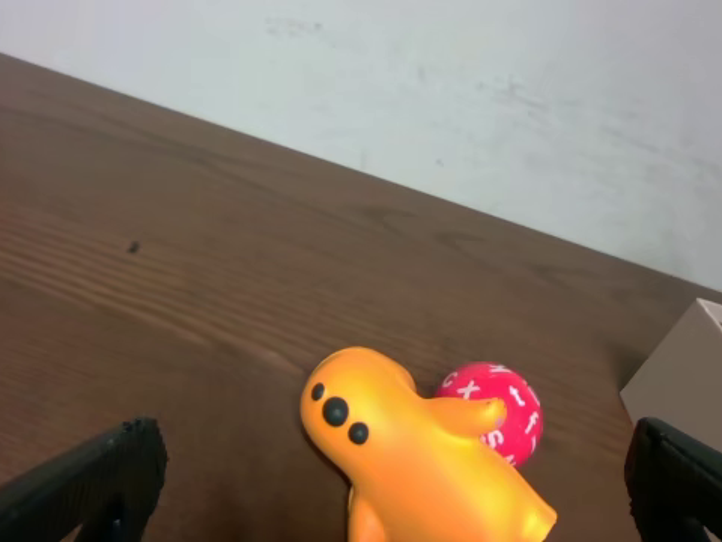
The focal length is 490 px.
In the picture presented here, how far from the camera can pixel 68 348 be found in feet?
0.940

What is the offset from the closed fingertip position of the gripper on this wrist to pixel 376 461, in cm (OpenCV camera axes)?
(0.3, 5.4, 13.0)

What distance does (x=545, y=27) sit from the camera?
1.598 ft

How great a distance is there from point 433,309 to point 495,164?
0.805 feet

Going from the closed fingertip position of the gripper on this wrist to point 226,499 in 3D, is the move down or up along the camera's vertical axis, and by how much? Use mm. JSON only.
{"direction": "down", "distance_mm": 77}

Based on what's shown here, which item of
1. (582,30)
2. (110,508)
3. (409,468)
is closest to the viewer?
(110,508)

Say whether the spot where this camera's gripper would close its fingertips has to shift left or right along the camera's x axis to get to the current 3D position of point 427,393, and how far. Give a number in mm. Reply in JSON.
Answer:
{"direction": "right", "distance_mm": 42}

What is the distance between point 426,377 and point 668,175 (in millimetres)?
415

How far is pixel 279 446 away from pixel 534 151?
445 mm

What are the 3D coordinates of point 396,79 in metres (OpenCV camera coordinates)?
(0.040, -0.212, 0.538)

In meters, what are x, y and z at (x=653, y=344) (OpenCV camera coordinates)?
(0.289, 0.072, 0.464)

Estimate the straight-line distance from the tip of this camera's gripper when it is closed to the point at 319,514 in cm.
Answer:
17.5

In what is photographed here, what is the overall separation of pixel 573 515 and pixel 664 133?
438 mm

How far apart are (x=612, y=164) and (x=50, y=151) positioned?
22.91 inches

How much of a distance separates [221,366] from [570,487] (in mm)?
231

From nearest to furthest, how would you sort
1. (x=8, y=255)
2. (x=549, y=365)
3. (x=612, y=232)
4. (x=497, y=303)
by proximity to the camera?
1. (x=8, y=255)
2. (x=549, y=365)
3. (x=497, y=303)
4. (x=612, y=232)

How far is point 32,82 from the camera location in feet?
1.830

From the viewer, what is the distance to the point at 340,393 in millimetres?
236

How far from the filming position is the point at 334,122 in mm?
576

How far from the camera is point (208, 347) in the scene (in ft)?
1.036

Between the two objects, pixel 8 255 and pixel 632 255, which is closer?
pixel 8 255

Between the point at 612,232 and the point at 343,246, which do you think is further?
the point at 612,232

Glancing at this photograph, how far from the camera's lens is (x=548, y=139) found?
1.793ft

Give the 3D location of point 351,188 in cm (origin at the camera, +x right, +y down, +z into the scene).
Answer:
(-1.0, -9.3, 55.8)

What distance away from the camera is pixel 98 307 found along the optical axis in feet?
1.043

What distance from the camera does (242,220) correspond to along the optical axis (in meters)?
0.445

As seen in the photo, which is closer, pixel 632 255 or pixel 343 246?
pixel 343 246
